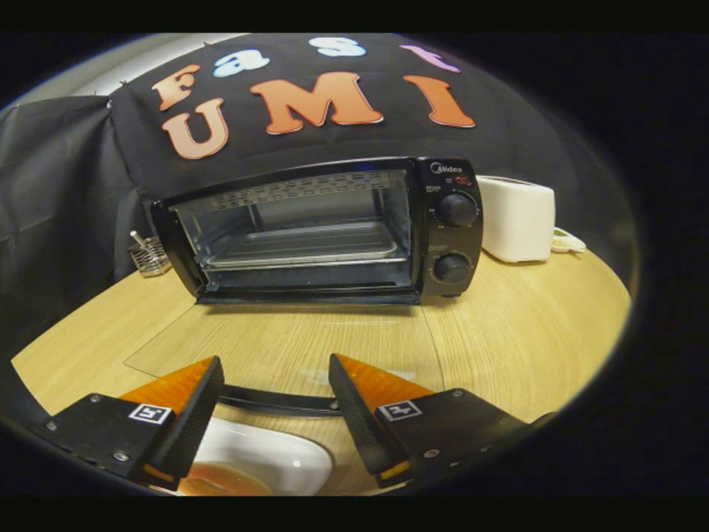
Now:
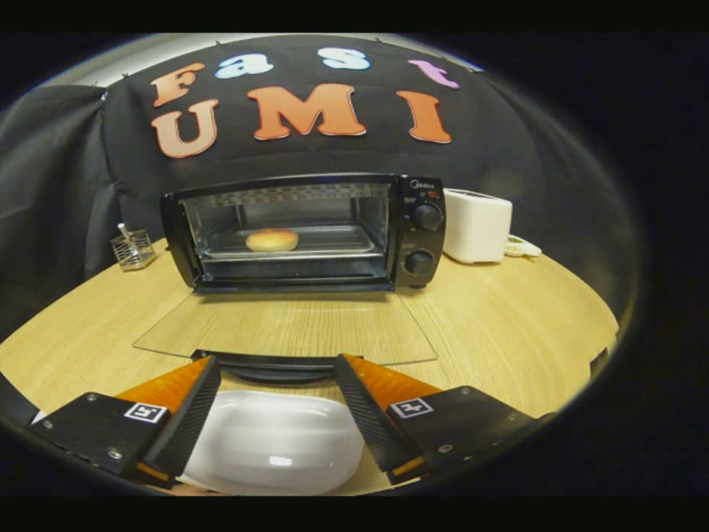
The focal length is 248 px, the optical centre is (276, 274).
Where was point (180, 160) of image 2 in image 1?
[197, 162]
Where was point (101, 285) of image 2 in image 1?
[122, 291]
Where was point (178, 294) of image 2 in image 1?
[186, 303]
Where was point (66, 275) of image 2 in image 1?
[94, 281]
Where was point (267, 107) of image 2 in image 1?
[274, 101]
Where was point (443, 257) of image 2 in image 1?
[483, 257]
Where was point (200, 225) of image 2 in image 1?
[200, 231]
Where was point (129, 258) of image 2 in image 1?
[148, 264]
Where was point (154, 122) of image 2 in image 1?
[165, 126]
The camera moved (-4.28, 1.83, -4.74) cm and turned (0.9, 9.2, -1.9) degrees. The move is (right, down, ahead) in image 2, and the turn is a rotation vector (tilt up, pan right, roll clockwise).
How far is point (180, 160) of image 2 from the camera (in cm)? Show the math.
Same point in image 1: (197, 162)
Lens distortion: too large to triangulate
Estimated depth ≈ 89.4 cm
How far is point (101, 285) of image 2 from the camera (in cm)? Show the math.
Same point in image 1: (122, 291)
Lens distortion: too large to triangulate
Estimated depth ≈ 55.0 cm
